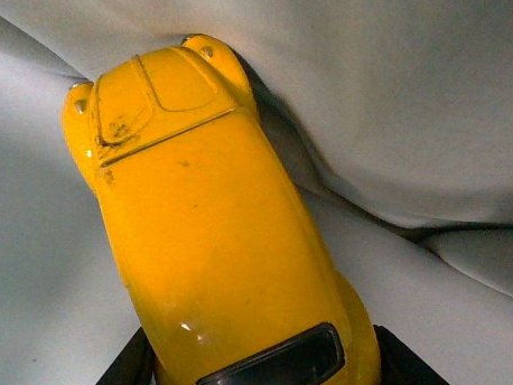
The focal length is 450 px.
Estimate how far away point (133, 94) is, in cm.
8.1
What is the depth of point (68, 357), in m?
0.139
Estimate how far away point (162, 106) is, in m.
0.080
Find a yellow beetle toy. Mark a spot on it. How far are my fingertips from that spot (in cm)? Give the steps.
Where the fingertips would meet: at (255, 331), depth ≈ 10.2 cm
Yellow beetle toy: at (217, 287), depth ≈ 7.3 cm
Forward = object depth - fingertip depth = 7.3 - 10.2 = -2.9 cm
Right of the fingertips ≈ -0.9 cm
Down from the fingertips ≈ -1.3 cm
Distance = √(forward² + right² + down²) = √((-2.9)² + (-0.9)² + (-1.3)²) = 3.3 cm
